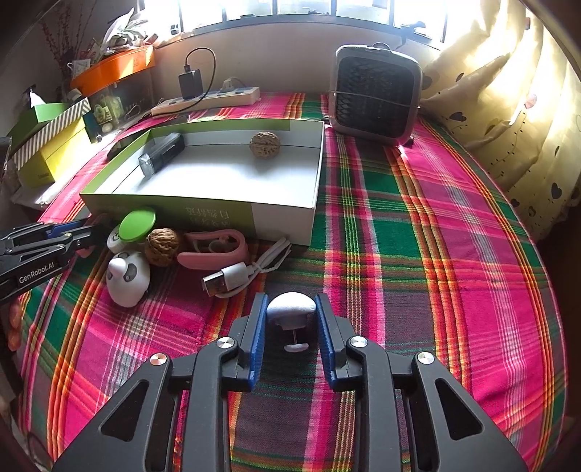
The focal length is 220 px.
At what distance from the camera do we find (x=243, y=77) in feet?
1.498

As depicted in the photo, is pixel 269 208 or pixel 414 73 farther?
pixel 414 73

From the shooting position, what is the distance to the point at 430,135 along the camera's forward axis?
0.321 m

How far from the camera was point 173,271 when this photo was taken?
14.2cm

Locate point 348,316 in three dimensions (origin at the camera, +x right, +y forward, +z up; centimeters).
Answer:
(3.5, 12.3, -4.2)

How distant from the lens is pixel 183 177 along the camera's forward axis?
21.0 centimetres

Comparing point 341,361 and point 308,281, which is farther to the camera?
point 308,281

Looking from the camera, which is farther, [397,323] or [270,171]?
[270,171]

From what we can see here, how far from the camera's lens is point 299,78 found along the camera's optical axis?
0.440 meters

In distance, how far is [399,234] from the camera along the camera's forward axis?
16.2 cm

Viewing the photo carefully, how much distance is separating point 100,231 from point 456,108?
66.3 centimetres

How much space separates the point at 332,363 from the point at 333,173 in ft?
0.604

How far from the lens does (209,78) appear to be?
18.16 inches

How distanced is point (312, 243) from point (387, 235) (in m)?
0.061

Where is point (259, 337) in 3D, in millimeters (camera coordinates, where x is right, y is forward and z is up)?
(-12, 84, -38)

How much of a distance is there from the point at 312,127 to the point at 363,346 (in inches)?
8.63

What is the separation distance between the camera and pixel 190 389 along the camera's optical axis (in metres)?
0.053
